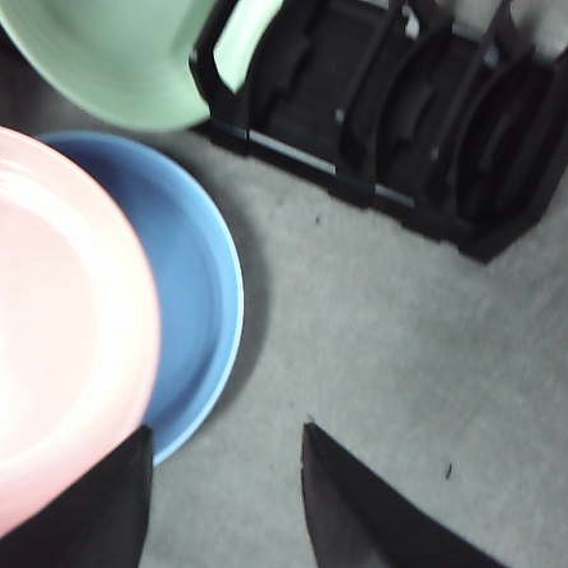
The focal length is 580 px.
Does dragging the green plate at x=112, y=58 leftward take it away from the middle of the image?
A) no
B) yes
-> B
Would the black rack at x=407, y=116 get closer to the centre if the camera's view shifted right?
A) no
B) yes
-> B
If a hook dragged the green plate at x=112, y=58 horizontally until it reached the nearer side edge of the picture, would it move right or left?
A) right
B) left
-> B
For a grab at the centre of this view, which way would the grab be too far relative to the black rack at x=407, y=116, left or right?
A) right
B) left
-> B
